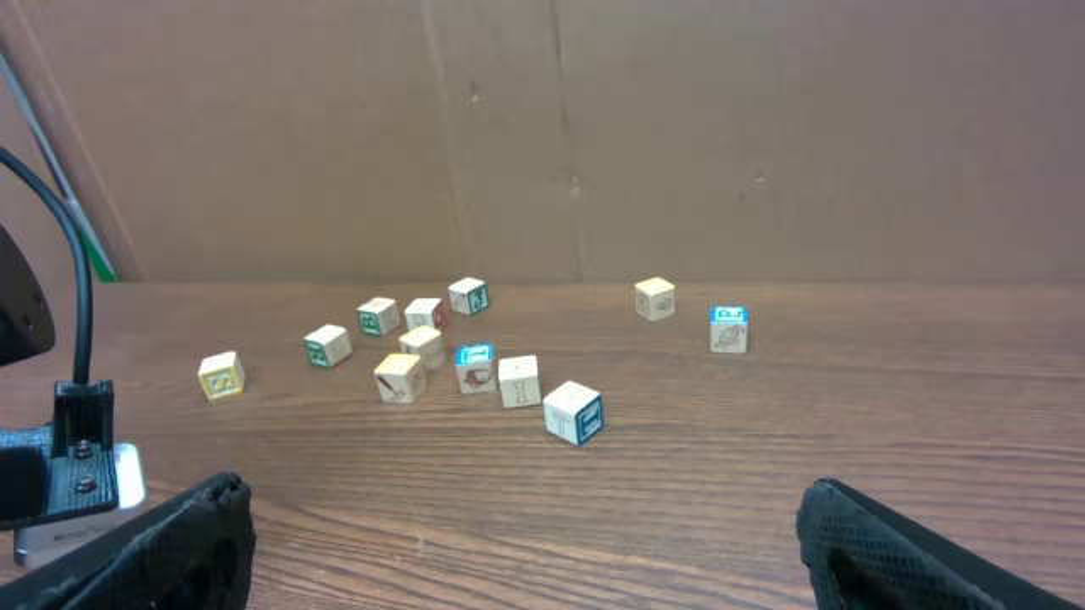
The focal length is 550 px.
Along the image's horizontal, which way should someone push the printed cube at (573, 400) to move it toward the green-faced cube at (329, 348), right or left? left
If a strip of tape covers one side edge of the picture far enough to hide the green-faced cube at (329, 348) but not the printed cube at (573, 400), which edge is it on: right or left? left
